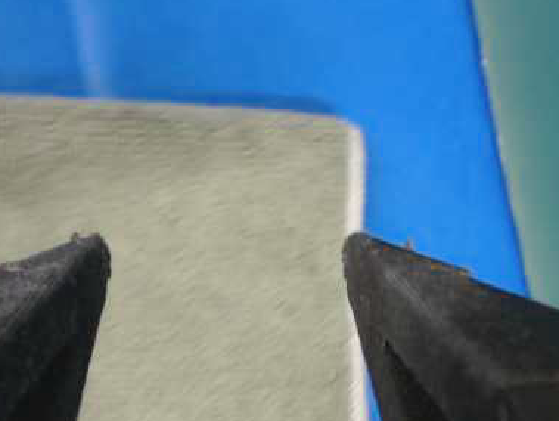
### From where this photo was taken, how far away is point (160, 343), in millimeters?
273 mm

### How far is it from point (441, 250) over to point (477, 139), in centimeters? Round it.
4 cm

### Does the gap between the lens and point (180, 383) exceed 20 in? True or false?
false

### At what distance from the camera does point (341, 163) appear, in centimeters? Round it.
31 cm

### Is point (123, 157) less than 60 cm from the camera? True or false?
true

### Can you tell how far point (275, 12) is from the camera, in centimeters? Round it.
31 cm

